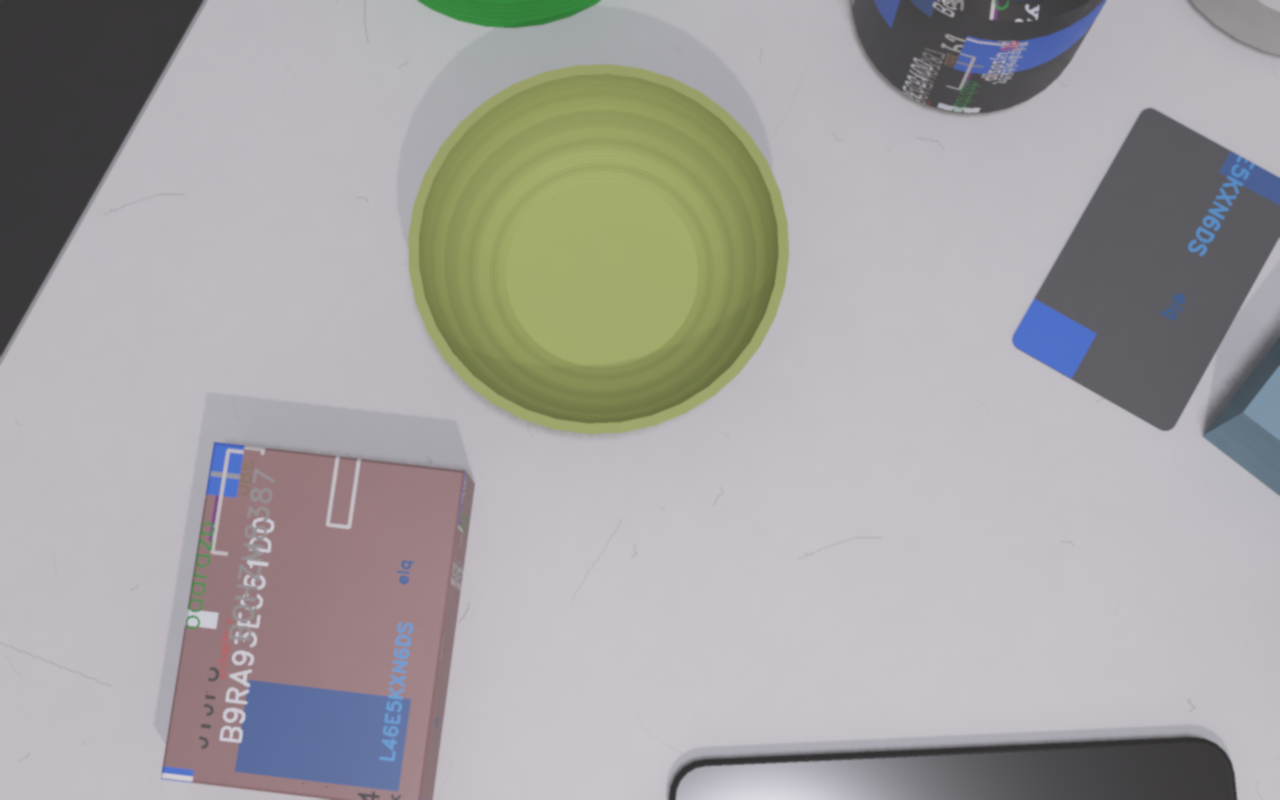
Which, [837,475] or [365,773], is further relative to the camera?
[837,475]

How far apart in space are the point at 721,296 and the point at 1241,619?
17.7 cm

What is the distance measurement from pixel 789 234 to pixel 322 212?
14.1 cm

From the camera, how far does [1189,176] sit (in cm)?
57.7

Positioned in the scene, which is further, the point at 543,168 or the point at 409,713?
the point at 543,168

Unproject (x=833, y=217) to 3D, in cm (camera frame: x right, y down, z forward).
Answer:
(5.8, -5.5, 57.7)

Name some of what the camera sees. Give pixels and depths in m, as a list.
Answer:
- card [1155, 270]: 0.572 m

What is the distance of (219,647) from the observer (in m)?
0.529

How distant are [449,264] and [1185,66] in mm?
232

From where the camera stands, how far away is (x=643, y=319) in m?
0.568

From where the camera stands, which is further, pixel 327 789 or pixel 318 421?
pixel 318 421

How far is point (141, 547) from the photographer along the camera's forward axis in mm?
562

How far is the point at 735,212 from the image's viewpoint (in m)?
0.562

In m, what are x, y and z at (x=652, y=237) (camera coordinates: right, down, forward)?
(0.004, -0.049, 0.573)

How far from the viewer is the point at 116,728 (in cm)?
55.3

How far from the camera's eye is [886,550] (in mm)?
559

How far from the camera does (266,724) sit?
0.525 meters

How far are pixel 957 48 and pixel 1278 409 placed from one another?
132 mm
